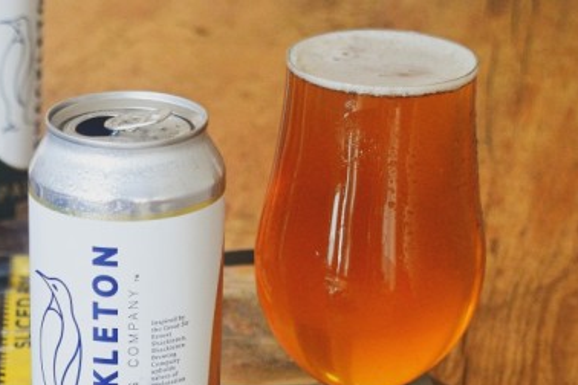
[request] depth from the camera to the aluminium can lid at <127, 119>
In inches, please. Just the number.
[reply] 32.8
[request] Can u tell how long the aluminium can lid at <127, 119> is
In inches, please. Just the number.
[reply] 2.0
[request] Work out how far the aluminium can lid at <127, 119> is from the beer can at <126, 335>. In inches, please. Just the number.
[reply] 2.8
